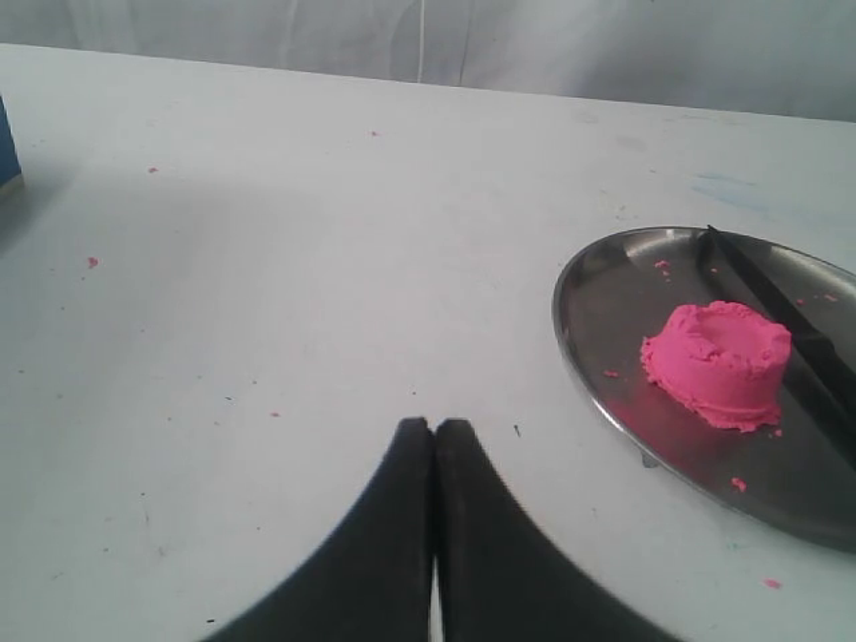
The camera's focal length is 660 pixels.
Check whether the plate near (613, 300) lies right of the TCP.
yes

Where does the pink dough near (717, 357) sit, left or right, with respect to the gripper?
right

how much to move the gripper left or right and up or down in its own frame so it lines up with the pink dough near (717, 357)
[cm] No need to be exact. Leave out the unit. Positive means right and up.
[15, -8]

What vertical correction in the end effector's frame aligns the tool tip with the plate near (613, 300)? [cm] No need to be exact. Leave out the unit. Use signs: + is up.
-8

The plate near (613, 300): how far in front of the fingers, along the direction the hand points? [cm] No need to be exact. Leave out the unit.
29

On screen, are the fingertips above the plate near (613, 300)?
no

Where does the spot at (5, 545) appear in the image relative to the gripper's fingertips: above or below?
below

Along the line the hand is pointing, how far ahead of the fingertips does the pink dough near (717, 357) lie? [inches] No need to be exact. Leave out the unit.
8

